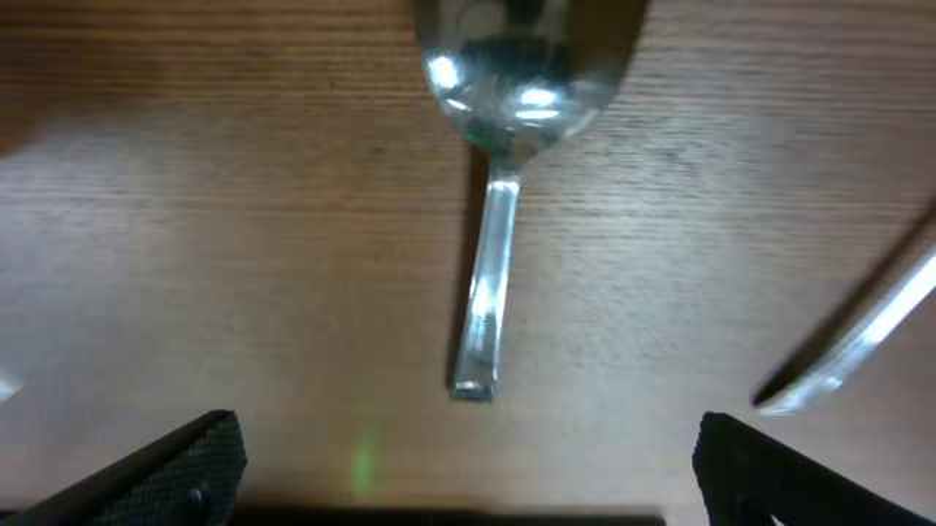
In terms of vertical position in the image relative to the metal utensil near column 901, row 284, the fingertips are further down.
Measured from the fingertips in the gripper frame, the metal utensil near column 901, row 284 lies 13.8 centimeters to the right, 0.3 centimeters up and 6.1 centimeters forward.
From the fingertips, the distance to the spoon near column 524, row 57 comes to 7.4 centimeters.
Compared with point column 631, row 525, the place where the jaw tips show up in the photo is higher.
